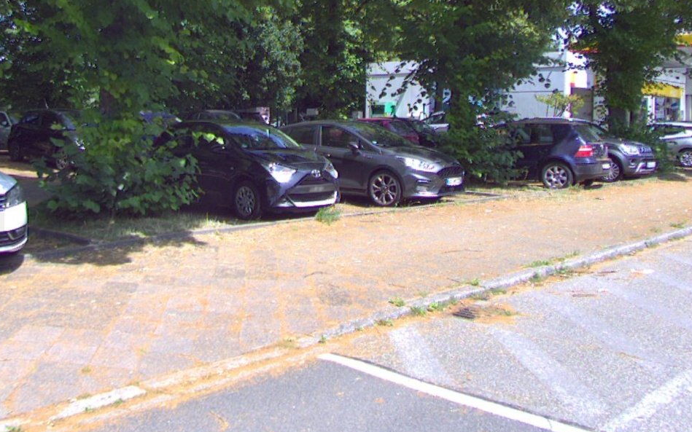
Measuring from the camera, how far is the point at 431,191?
12.4 meters

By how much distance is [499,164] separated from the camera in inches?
599

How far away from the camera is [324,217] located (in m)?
9.68

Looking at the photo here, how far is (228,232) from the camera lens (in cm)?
844

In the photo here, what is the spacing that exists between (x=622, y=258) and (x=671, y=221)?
10.3 ft

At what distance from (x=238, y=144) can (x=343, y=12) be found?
69.1ft

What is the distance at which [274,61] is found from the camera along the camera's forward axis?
4608cm

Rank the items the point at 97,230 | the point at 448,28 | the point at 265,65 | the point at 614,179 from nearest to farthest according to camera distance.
the point at 97,230, the point at 448,28, the point at 614,179, the point at 265,65

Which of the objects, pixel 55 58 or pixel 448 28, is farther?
pixel 448 28

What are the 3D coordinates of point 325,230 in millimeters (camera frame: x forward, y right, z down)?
(8998, -263, 168)

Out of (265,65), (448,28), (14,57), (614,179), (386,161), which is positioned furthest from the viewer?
(265,65)

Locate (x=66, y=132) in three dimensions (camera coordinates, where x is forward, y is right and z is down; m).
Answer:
(8.27, -3.34, -0.93)

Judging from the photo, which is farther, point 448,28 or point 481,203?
point 448,28

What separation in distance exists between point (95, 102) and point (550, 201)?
8.18 m

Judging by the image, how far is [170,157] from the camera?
8.61 meters

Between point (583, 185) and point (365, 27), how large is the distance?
16312mm

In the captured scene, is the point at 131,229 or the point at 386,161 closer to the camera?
the point at 131,229

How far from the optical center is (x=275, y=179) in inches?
402

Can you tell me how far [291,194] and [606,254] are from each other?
12.9ft

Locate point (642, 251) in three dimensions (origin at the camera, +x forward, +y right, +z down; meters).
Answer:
(9.54, 3.43, 0.36)

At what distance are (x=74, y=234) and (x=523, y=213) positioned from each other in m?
6.93

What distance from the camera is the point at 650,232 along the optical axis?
422 inches

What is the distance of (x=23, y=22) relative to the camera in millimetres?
7058
